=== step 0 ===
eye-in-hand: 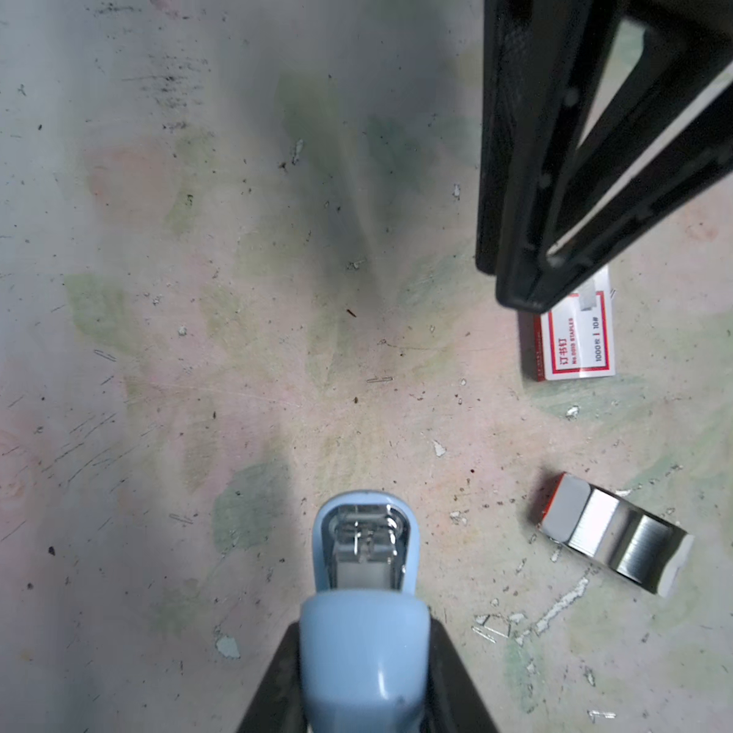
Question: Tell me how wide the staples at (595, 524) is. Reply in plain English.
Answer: Side to side, the width of the staples at (595, 524) is about 0.029 meters.

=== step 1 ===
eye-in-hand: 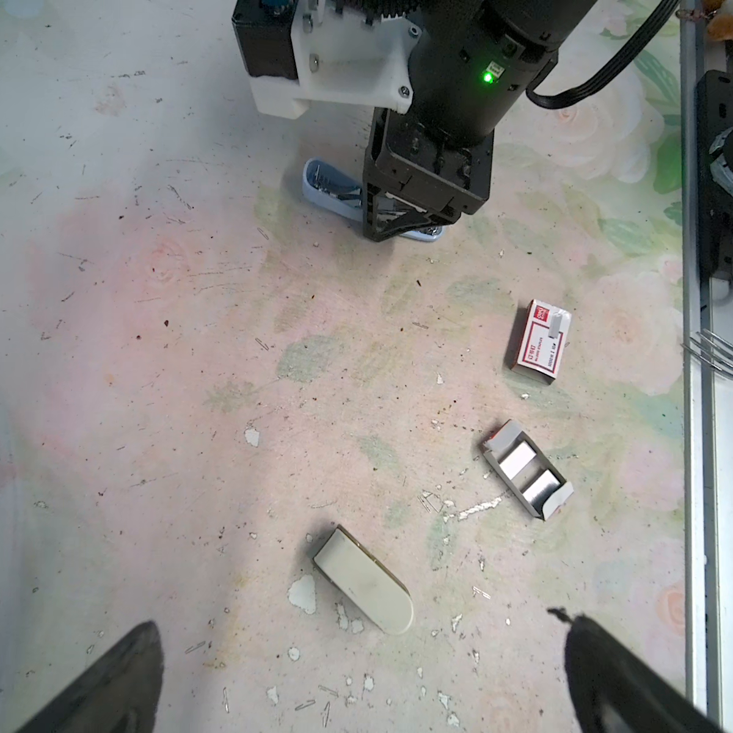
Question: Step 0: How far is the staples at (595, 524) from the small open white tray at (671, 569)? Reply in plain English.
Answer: Between the staples at (595, 524) and the small open white tray at (671, 569), the distance is 0.032 meters.

